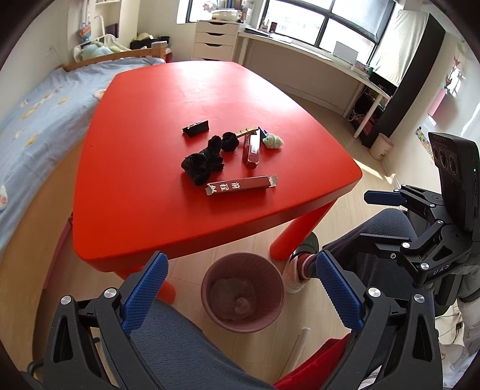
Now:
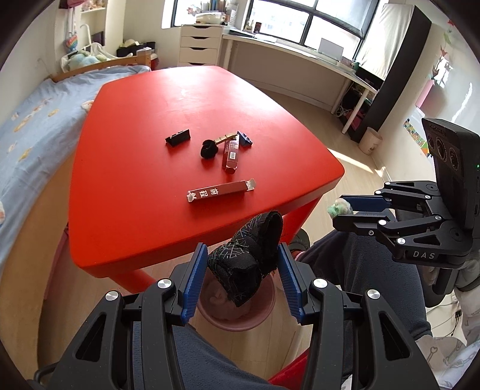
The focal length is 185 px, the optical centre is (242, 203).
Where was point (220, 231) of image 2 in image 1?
[239, 227]
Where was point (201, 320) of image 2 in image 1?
[206, 321]
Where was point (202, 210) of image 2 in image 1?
[222, 205]
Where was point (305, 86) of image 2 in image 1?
[318, 88]
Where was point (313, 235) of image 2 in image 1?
[322, 239]
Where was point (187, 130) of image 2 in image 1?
[206, 122]
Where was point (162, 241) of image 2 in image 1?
[176, 236]
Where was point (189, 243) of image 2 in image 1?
[207, 239]
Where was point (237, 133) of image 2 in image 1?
[258, 128]
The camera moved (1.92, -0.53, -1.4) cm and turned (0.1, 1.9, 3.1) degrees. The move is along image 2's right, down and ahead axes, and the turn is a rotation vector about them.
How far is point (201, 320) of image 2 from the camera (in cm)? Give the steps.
Match in image 1: (206, 321)
Lens distortion: too large to triangulate
Estimated depth: about 52.7 cm
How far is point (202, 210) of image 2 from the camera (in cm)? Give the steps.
Match in image 1: (222, 205)
Lens distortion: small
Without the rotation = (222, 205) rotated by (-0.1, -1.9, -3.1) degrees = (216, 207)
Parallax in x = 216 - 202 = 14 px
Pixels from centre = 216 - 242 = -26 px
Depth = (focal length * move right - pixels from centre * move ahead) / parallax = (185 * 1.92 - (-26) * (-1.4)) / 14 = (355.2 - 36.4) / 14 = 318.8 / 14 = 22.8 cm
